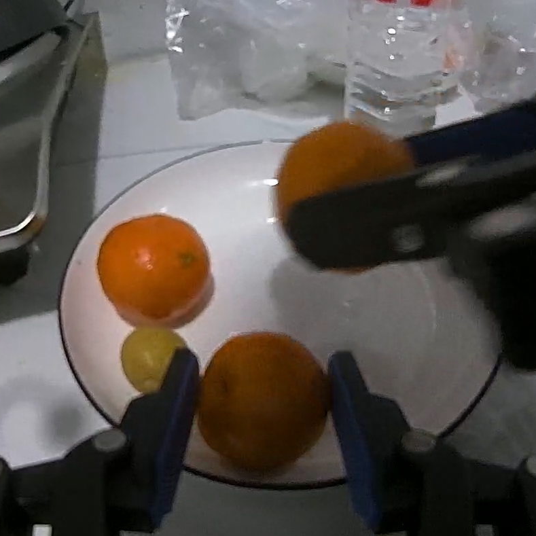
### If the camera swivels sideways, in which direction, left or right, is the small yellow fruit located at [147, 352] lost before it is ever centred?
Right.

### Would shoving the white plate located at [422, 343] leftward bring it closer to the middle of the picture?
Yes.

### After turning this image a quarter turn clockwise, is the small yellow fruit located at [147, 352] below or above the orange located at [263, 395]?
Above.

